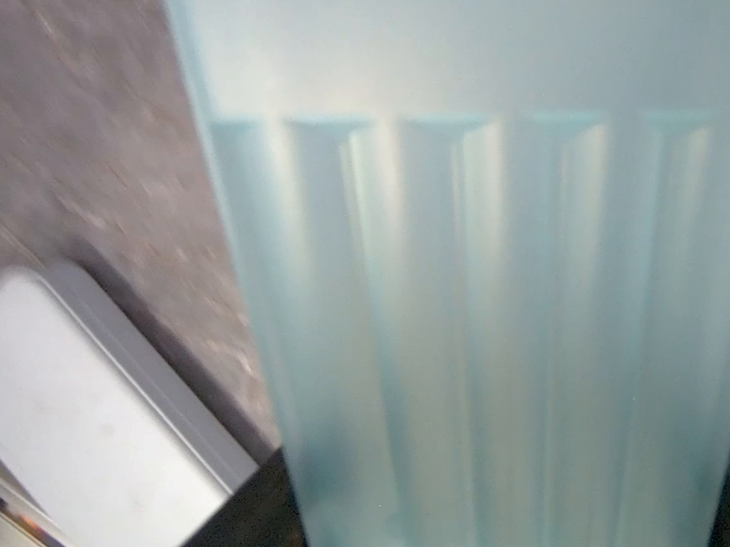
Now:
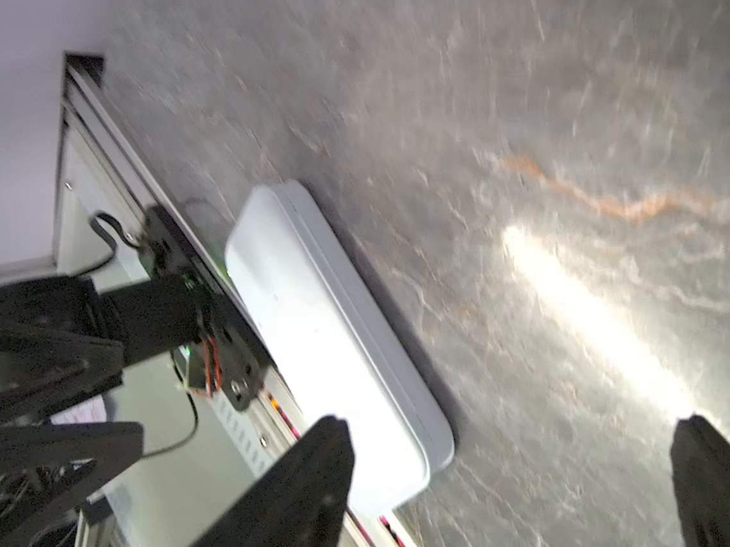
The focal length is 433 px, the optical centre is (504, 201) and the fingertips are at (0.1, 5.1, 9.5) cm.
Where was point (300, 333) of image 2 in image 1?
[81, 440]
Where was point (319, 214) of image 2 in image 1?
[105, 296]
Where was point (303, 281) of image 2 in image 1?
[90, 373]
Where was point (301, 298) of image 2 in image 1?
[84, 394]
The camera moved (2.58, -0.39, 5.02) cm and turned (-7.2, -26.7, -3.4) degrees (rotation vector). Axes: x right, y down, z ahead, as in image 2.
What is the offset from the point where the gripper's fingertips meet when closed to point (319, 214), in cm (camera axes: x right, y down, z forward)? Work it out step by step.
Same point in image 1: (105, 296)
Lens distortion: small
With the camera's turn undone = (105, 296) rotated by (7.2, 26.7, 3.4) degrees = (381, 211)
Parallax in x = 381 - 319 = 62 px
Pixels from centre = 381 - 504 = -123 px
Depth = (focal length × move right - pixels from centre × move ahead) / parallax = (433 × 2.58 - (-123) × 5.02) / 62 = (1117.14 - (-617.46)) / 62 = 1734.6 / 62 = 28.0 cm
Right of the camera = (x - centre x) × depth / focal length = (319 - 504) × 28.0 / 433 = -12.0 cm
Down from the camera = (y - centre y) × depth / focal length = (214 - 201) × 28.0 / 433 = 0.8 cm
From the fingertips = (right, down, depth) - fingertips = (-12.0, 0.8, 28.0) - (0.1, 5.1, 9.5) = (-12.1, -4.3, 18.5) cm
Would the fingertips close on that exact spot? no
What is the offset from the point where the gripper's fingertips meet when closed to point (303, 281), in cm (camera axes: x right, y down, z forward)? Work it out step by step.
Same point in image 1: (90, 373)
Lens distortion: small
With the camera's turn undone = (90, 373) rotated by (7.2, 26.7, 3.4) degrees = (373, 266)
Parallax in x = 373 - 303 = 70 px
Pixels from centre = 373 - 504 = -131 px
Depth = (focal length × move right - pixels from centre × move ahead) / parallax = (433 × 2.58 - (-131) × 5.02) / 70 = (1117.14 - (-657.62)) / 70 = 1774.76 / 70 = 25.4 cm
Right of the camera ≈ -11.8 cm
Down from the camera ≈ 4.4 cm
From the fingertips = (right, down, depth) - fingertips = (-11.8, 4.4, 25.4) - (0.1, 5.1, 9.5) = (-11.9, -0.7, 15.9) cm
Would the fingertips close on that exact spot? no
